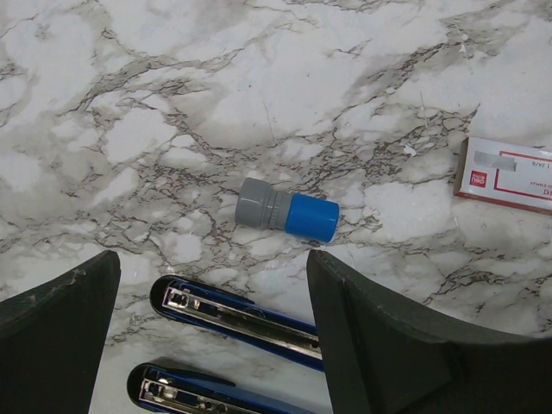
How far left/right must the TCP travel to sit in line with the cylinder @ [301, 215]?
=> 5.1 cm right, roughly.
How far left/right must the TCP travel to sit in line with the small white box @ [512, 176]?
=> 18.9 cm right, roughly.
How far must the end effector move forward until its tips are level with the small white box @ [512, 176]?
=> 8.8 cm ahead.
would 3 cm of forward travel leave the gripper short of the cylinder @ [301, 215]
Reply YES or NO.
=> YES
